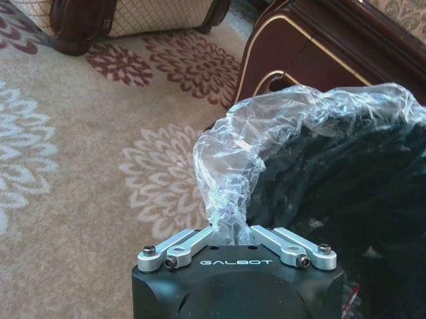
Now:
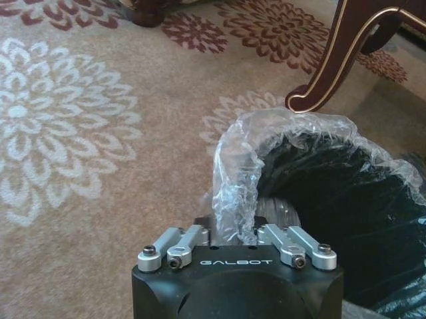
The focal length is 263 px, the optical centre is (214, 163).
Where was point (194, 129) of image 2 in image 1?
[114, 160]
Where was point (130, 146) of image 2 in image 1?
[44, 178]
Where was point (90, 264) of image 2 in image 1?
out of view
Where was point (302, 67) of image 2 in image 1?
[221, 103]
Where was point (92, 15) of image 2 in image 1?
[7, 38]
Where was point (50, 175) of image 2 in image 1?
out of view
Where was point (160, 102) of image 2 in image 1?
[80, 133]
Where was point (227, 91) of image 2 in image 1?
[149, 123]
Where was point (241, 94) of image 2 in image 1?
[163, 126]
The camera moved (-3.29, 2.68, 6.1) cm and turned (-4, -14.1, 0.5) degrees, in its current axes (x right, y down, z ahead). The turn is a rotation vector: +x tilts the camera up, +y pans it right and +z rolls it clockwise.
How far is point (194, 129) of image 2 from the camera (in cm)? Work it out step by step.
In image 1: (114, 160)
Lens distortion: small
Without the rotation = (114, 160) rotated by (4, 14.1, -0.5) degrees = (183, 143)
Shift in y = 143 - 129 = 14 px
Pixels from centre = 143 - 163 = -20 px
Depth = (focal length · move down - pixels from centre · move ahead) / shift = (263 · 2.68 - (-20) · 6.1) / 14 = (704.84 - (-122)) / 14 = 826.84 / 14 = 59.1 cm
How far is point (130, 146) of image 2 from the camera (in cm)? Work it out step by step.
In image 1: (44, 178)
Lens distortion: small
Without the rotation = (44, 178) rotated by (4, 14.1, -0.5) degrees = (125, 160)
Shift in y = 160 - 146 = 14 px
Pixels from centre = 160 - 163 = -3 px
Depth = (focal length · move down - pixels from centre · move ahead) / shift = (263 · 2.68 - (-3) · 6.1) / 14 = (704.84 - (-18.3)) / 14 = 723.14 / 14 = 51.7 cm
